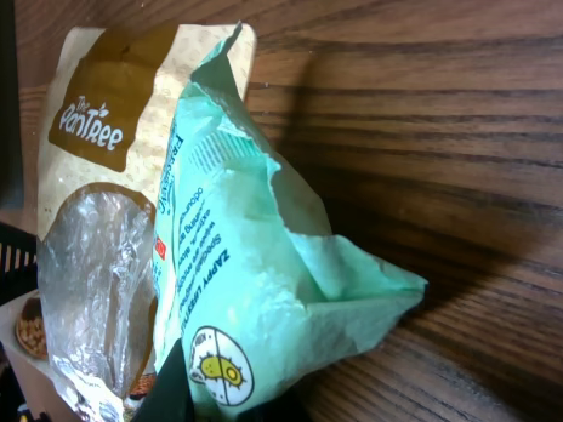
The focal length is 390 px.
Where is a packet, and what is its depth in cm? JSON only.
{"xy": [120, 80], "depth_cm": 17.3}
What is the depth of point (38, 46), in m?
0.333
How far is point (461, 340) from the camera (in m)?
0.088
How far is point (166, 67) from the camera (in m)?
0.157
